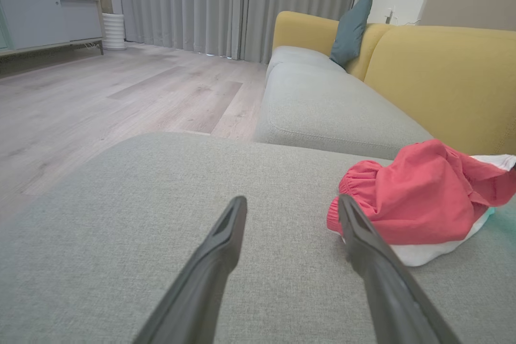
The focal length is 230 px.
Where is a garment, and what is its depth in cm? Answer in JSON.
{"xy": [425, 197], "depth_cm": 25.1}
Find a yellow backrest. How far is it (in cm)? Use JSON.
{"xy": [495, 87], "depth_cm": 59.1}
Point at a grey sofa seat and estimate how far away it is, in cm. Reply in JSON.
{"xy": [86, 258], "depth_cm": 19.0}
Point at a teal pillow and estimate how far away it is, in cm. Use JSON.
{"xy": [353, 20], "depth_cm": 162.2}
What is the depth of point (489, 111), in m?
0.60
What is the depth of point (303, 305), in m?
0.18
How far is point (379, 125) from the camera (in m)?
0.67
